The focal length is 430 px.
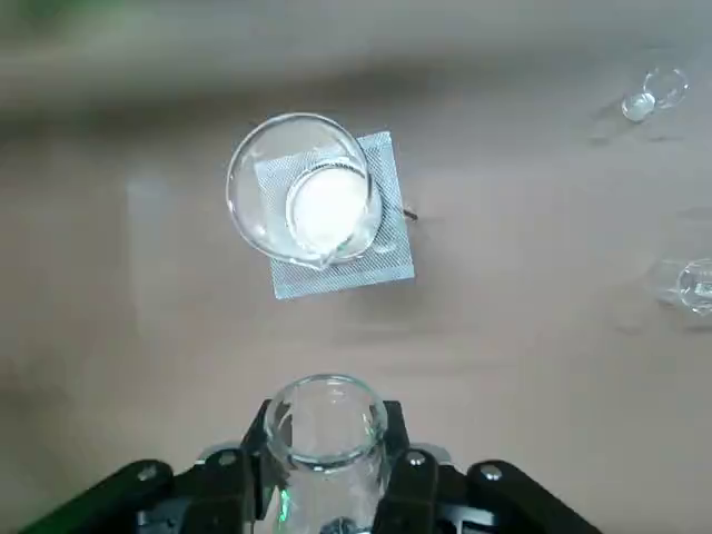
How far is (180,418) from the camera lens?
550 mm

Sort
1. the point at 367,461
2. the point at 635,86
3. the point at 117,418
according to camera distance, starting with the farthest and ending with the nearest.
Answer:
the point at 117,418 > the point at 635,86 > the point at 367,461

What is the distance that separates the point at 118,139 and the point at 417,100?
38.1 cm

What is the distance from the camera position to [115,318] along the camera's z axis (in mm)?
558

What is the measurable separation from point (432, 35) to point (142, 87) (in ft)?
1.191

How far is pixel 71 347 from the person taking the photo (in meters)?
0.569

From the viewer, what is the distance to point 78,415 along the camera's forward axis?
571mm

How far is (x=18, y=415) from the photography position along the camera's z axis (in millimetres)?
584

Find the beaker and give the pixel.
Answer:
[303,193]

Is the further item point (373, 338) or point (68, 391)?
point (68, 391)

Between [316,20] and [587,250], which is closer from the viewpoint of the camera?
[587,250]

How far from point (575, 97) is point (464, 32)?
143 mm

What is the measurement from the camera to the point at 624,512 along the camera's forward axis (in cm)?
47.4

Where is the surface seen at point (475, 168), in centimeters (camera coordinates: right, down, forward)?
(13.3, -11.3, 48.6)

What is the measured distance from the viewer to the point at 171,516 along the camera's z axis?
0.096m

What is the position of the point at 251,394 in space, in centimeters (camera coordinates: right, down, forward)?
(-13.1, 15.6, 53.5)

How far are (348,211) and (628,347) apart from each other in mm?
346

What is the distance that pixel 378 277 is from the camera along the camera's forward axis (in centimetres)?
37.3
